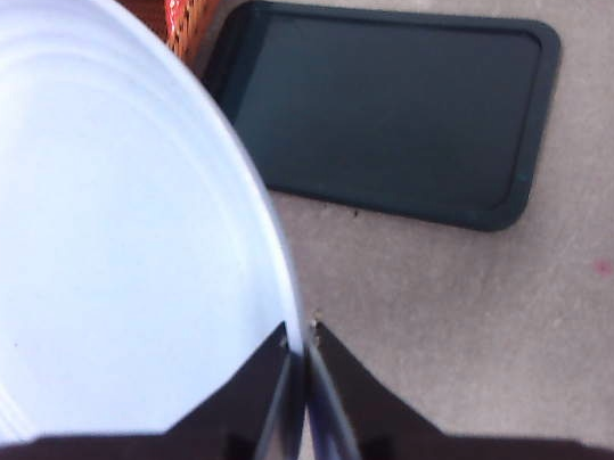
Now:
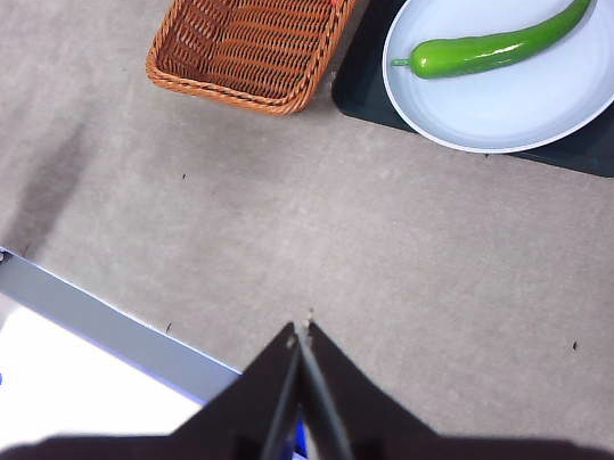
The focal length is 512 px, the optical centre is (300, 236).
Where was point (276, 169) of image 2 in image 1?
hidden
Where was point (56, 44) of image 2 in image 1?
out of view
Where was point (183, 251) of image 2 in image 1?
hidden
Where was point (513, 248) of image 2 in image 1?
[393, 325]
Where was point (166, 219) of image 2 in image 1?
out of view
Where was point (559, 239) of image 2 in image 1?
[444, 310]
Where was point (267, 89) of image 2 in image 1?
hidden
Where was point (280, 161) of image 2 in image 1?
hidden
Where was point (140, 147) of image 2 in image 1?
out of view
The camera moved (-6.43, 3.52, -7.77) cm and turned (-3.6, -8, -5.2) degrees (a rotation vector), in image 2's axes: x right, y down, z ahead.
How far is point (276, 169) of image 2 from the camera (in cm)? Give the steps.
In image 1: hidden, so can't triangulate
Depth by eye ≈ 50.7 cm
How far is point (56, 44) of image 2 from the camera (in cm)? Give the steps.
In image 1: out of view, so can't triangulate
Depth by eye ≈ 68.3 cm
